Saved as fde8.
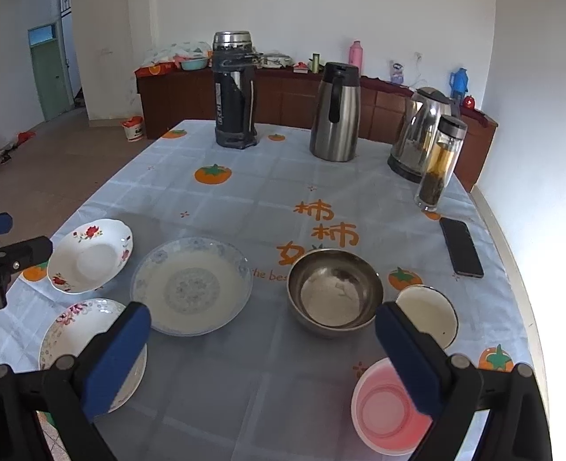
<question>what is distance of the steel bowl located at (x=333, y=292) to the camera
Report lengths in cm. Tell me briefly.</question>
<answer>35.9 centimeters or so.</answer>
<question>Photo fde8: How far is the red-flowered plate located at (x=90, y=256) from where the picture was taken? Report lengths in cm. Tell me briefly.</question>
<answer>39.9 centimeters from the camera.</answer>
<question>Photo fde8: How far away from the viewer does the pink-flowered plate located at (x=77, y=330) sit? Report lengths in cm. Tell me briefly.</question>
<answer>The pink-flowered plate located at (x=77, y=330) sits about 28.9 centimeters away.</answer>
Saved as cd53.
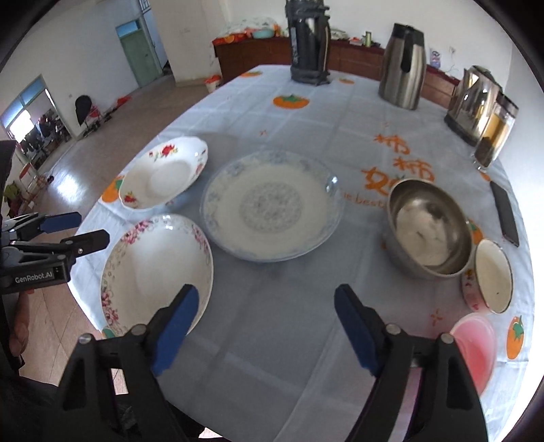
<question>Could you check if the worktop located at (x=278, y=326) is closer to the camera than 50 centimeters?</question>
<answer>Yes.</answer>
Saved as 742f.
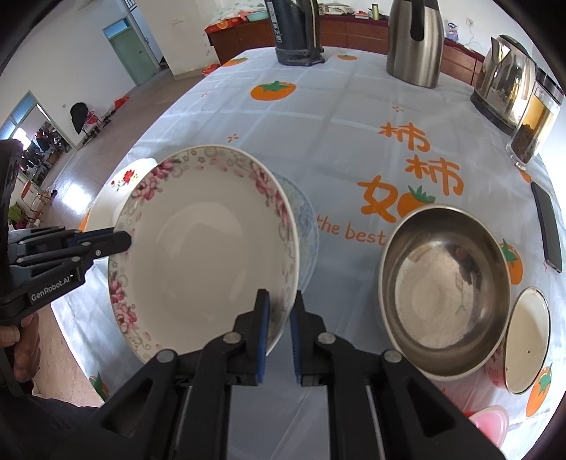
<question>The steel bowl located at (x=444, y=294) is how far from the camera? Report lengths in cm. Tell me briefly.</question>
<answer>That's 13.7 centimeters.</answer>
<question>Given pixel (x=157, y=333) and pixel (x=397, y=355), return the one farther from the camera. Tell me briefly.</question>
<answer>Pixel (x=157, y=333) is the more distant one.</answer>
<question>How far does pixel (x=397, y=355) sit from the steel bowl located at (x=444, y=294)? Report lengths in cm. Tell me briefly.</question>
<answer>Just about 12.0 centimeters.</answer>
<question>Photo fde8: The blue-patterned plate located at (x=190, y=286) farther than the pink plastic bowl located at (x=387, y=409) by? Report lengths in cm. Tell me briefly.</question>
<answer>It's 12.0 centimeters deeper.</answer>
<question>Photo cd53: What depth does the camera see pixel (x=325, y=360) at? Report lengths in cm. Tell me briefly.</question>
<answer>That's 17.4 centimeters.</answer>
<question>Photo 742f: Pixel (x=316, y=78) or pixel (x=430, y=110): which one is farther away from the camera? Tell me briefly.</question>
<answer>That's pixel (x=316, y=78).</answer>
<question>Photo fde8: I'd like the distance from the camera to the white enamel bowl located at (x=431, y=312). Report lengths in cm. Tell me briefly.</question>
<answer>Roughly 34.1 centimeters from the viewpoint.</answer>
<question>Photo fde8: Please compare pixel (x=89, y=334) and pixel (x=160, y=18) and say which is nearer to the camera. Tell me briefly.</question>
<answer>Pixel (x=89, y=334) is closer to the camera.</answer>
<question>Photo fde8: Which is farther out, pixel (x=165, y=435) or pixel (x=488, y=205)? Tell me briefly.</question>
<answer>Pixel (x=488, y=205), I'd say.</answer>
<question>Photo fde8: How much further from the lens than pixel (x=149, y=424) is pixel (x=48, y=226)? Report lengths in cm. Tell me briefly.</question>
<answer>About 138.8 centimeters further away.</answer>
